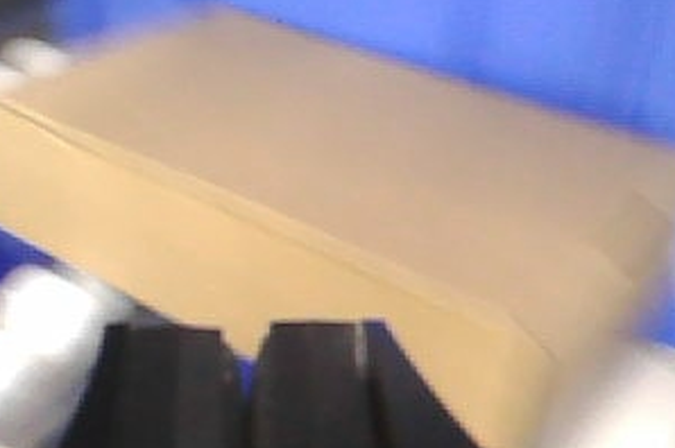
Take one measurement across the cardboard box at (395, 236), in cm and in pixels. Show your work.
True size: about 23.8 cm
Edge pixels: (3, 95), (635, 323)
Size in the image = sqrt((635 - 3)^2 + (323 - 95)^2) = 672 px
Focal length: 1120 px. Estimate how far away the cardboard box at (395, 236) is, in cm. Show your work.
Depth = focal length * true size / size in the image = 1120 * 23.8 / 672 = 39.7 cm
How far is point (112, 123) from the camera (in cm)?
41.0
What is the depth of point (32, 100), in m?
0.42
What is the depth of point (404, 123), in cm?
42.4
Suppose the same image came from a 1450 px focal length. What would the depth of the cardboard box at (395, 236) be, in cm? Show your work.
Depth = focal length * true size / size in the image = 1450 * 23.8 / 672 = 51.4 cm
